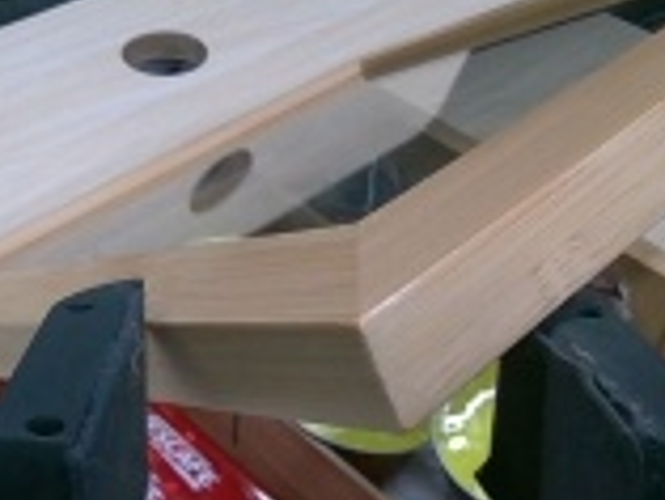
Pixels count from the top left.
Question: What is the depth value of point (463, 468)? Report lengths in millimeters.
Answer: Approximately 246 mm.

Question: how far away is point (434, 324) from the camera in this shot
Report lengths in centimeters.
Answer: 9.0 cm or so.

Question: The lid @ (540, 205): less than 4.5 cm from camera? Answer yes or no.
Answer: no

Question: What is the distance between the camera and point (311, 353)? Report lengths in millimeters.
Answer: Close to 91 mm.

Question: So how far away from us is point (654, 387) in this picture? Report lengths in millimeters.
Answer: The camera is 83 mm from point (654, 387).

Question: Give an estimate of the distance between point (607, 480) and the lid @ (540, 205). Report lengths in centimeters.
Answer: I get 3.1 cm.

